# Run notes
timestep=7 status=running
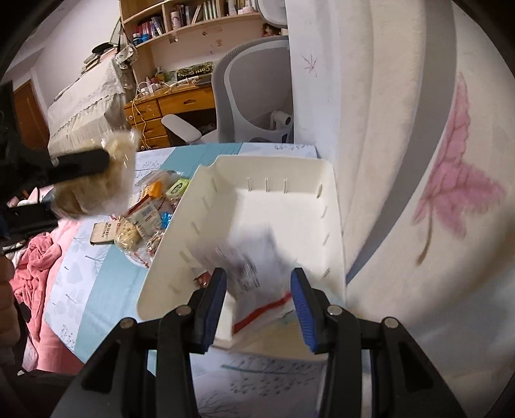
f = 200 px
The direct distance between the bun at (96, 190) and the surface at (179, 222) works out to 0.206 meters.
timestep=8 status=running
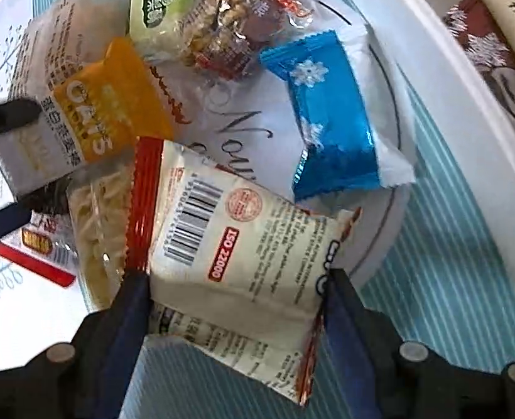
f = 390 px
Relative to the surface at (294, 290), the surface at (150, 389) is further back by 0.094 meters.
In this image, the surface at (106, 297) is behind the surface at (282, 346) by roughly 0.071 meters.
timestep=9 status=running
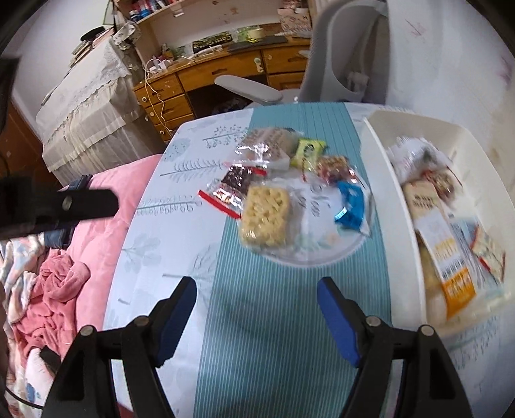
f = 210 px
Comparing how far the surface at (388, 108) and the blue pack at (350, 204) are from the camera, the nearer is the blue pack at (350, 204).
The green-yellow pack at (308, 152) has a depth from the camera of 0.335 meters.
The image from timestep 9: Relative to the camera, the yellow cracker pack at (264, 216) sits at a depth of 0.263 meters.
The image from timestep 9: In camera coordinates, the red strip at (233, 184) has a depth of 0.324 meters.
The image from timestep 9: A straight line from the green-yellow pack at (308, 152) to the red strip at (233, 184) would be 0.137 meters long.
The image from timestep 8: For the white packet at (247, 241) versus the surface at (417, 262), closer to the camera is the white packet at (247, 241).
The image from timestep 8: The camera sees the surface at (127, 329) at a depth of 0.088 meters.
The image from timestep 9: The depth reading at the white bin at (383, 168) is 0.212 meters.
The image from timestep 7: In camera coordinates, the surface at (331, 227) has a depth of 0.294 meters.
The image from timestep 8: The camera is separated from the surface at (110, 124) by 0.173 meters.
